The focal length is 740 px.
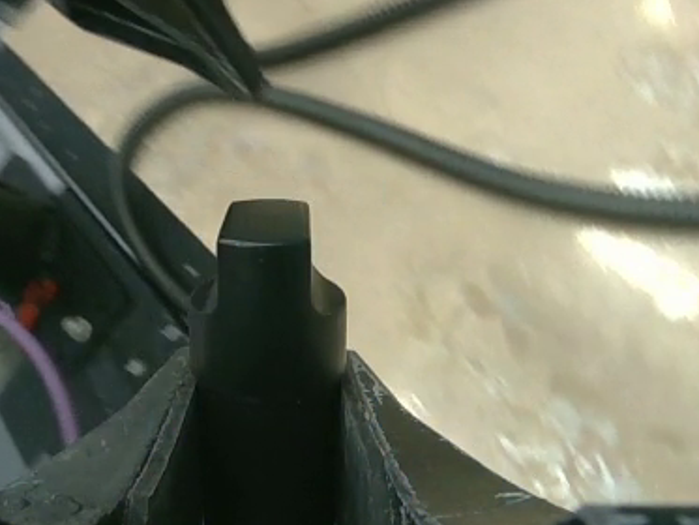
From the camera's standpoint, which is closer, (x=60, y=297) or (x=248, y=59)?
(x=248, y=59)

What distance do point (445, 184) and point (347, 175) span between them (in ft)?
0.18

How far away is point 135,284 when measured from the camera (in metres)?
0.42

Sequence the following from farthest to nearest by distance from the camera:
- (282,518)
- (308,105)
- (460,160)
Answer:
(308,105) > (460,160) > (282,518)

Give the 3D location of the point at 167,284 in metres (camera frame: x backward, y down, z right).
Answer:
(-0.411, 0.012, -0.103)

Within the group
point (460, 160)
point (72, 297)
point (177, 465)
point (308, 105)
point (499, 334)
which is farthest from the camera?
point (72, 297)

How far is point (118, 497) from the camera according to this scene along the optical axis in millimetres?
73

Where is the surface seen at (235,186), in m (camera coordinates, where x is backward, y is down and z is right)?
(-0.411, -0.042, -0.064)

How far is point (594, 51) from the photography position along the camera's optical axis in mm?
330

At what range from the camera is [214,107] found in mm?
444

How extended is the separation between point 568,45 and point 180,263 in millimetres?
228

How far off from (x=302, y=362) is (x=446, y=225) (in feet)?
0.76

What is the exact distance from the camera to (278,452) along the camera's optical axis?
0.12 m

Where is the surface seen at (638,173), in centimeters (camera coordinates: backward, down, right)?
(-30.2, -3.5, 11.3)

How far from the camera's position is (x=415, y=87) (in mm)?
372

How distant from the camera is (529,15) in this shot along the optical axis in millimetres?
352

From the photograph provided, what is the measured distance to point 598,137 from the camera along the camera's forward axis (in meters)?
0.32

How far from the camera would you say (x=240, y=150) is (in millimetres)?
419

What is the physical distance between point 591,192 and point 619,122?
32 mm

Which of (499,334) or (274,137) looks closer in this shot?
(499,334)

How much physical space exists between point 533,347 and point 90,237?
286 mm

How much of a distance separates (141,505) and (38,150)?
1.685 feet

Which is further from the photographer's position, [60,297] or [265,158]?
[60,297]
